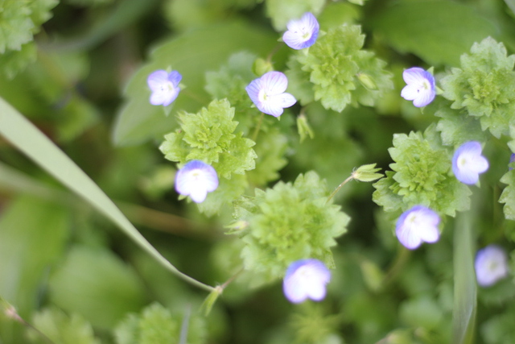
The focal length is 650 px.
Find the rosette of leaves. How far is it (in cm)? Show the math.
Location: (289, 225)
Opposite edges: (241, 252), (331, 204)
Size in pixels = sqrt((331 - 241)^2 + (252 - 204)^2) = 102 px
Physical size ≈ 2.0 cm
Distance from the camera = focal length * physical size / size in pixels = 650 * 2.0 / 102 = 12.7 cm
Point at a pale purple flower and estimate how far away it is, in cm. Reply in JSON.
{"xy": [270, 93], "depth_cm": 13.2}
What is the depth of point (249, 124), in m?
0.141
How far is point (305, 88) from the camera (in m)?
0.143
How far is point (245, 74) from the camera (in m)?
0.147
